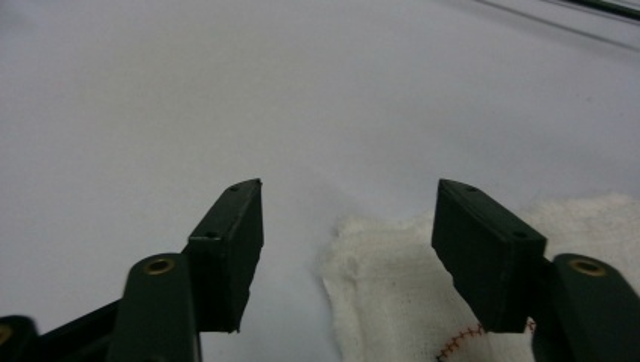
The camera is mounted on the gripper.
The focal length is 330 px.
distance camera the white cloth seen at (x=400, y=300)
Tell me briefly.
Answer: It's 4.8 inches away.
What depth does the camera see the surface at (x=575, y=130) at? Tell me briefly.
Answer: The camera is 6.0 inches from the surface at (x=575, y=130).
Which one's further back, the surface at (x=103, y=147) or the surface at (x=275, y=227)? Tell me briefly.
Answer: The more distant is the surface at (x=103, y=147).
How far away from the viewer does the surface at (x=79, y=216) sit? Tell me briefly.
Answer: 6.3 inches.
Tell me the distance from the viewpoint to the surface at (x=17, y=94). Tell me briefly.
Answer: It's about 8.6 inches away.
